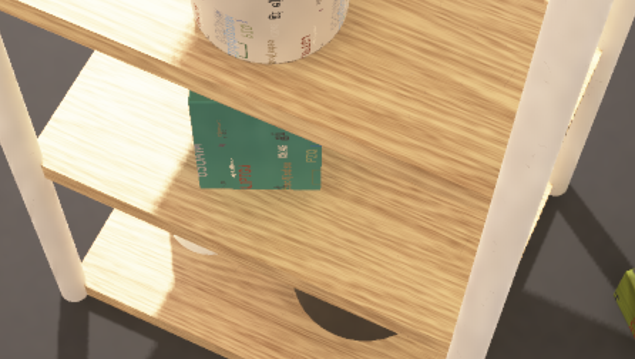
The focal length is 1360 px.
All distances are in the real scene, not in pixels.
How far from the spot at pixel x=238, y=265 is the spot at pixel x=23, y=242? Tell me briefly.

Straight line: 145 millimeters.

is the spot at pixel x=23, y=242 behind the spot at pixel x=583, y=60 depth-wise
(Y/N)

Y

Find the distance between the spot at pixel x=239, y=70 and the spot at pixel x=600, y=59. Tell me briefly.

It's about 284 millimeters.

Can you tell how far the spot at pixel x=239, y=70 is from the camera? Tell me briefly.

It's about 559 millimeters away.

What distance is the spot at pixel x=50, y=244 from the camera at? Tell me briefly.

799 millimeters from the camera.

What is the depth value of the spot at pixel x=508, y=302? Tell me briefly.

Roughly 882 millimeters from the viewpoint.

